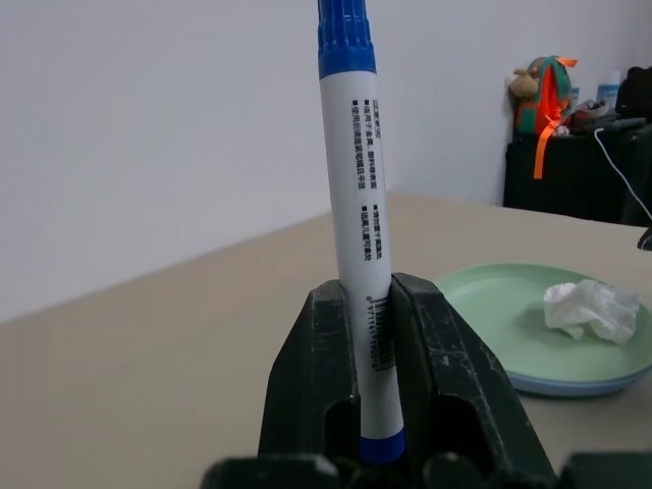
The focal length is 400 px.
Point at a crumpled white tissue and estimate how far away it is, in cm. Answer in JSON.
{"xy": [590, 309], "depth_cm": 32.8}
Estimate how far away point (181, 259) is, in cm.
63.5
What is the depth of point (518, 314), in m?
0.40
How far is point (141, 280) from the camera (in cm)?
56.1
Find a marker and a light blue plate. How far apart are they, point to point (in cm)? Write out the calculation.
Marker: at (357, 223), depth ≈ 9.0 cm
Light blue plate: at (572, 383), depth ≈ 28.2 cm
Offset in the image plane ≈ 19.7 cm
Depth offset = 28.2 - 9.0 = 19.2 cm
Distance = √(offset in the image plane² + depth offset²) = √(19.7² + 19.2²) = 27.5 cm
